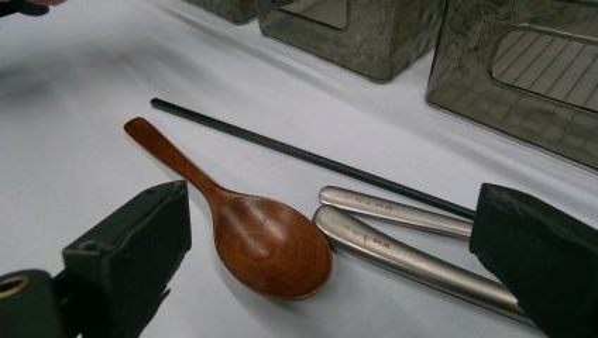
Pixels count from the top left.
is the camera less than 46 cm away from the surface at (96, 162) yep
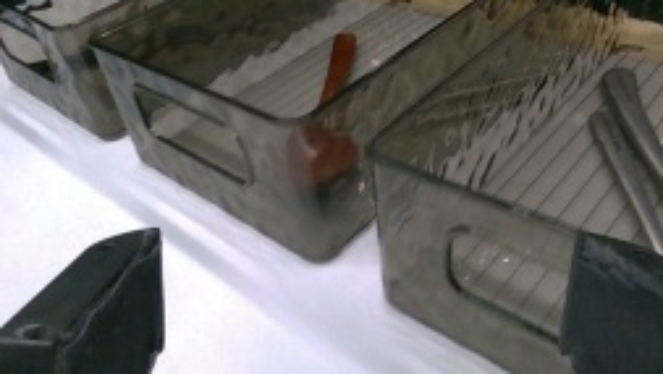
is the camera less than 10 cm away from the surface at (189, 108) nope
